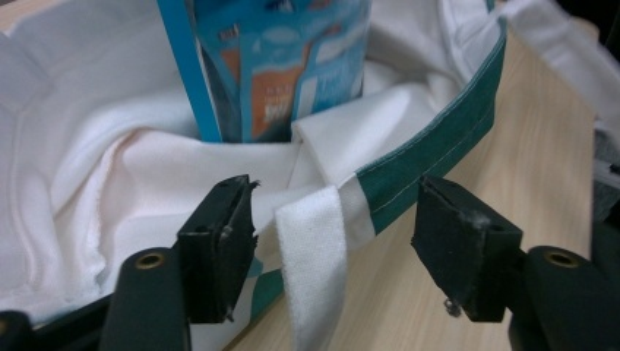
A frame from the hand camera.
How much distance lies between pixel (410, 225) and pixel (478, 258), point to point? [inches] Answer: The distance is about 5.5 in.
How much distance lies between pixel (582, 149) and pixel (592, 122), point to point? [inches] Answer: The distance is about 1.8 in.
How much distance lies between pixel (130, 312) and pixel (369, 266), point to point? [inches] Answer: The distance is about 6.1 in.
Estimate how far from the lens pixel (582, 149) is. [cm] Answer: Approximately 26.1 cm.
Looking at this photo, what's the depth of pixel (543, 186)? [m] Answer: I'd estimate 0.234 m.
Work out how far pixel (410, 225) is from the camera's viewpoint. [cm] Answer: Around 20.7 cm.
